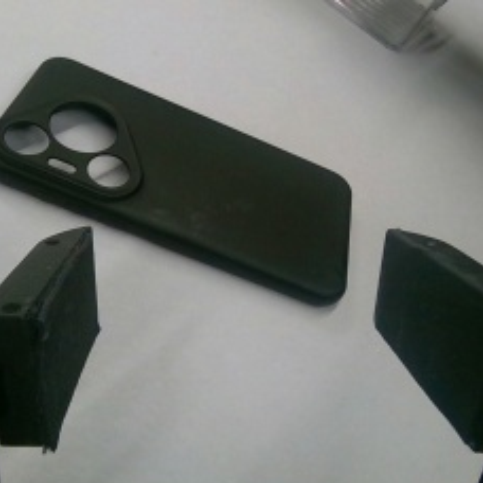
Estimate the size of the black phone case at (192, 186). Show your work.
Actual span ≈ 16.3 cm
Edge pixels: (6, 108), (346, 251)
Span in the image = sqrt((346 - 6)^2 + (251 - 108)^2) = 369 px
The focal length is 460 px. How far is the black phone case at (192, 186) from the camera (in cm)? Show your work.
Distance from the camera = focal length * actual span / span in the image = 460 * 16.3 / 369 = 20.3 cm
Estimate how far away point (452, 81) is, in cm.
34.3
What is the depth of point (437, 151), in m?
0.292
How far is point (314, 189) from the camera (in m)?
0.225
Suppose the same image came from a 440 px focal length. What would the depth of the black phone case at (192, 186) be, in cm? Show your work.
Distance from the camera = focal length * actual span / span in the image = 440 * 16.3 / 369 = 19.4 cm
